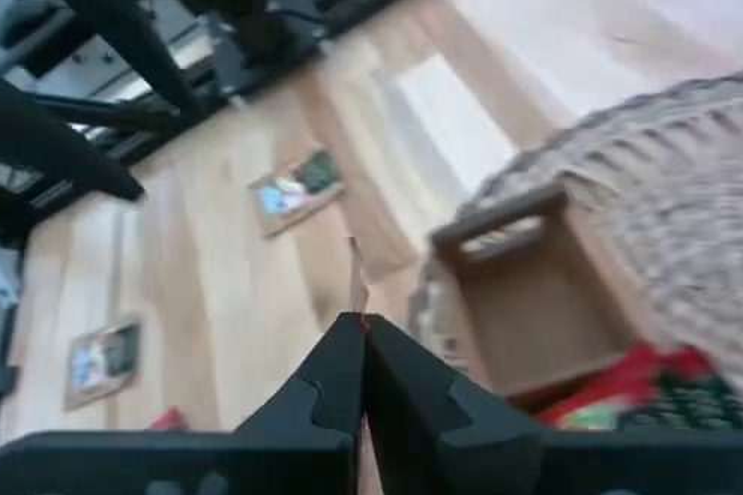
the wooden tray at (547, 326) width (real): 3.0 in
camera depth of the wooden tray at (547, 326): 10.1 in
